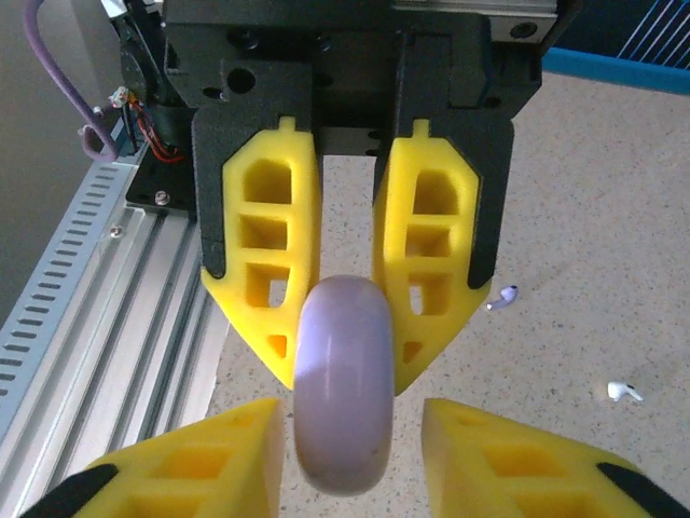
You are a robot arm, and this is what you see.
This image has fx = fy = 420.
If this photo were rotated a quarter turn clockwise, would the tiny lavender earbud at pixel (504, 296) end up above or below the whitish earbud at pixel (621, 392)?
above
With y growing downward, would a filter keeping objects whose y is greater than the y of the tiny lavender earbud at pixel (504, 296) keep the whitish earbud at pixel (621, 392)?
yes
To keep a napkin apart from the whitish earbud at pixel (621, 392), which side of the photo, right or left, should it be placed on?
left
